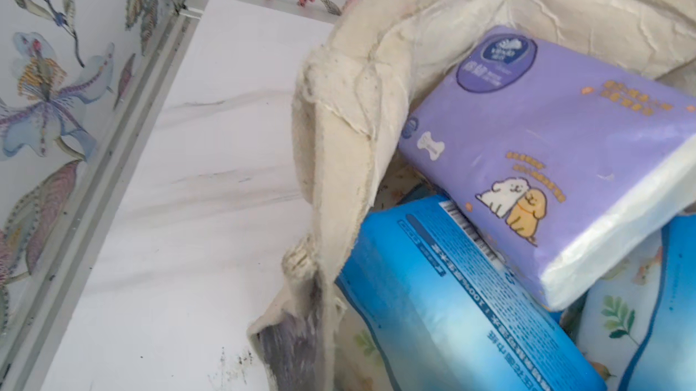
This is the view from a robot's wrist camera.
Operator: Could you tell me whether the lavender tissue pack would fit into a gap 30 cm wide? Return a boolean.
Robot: true
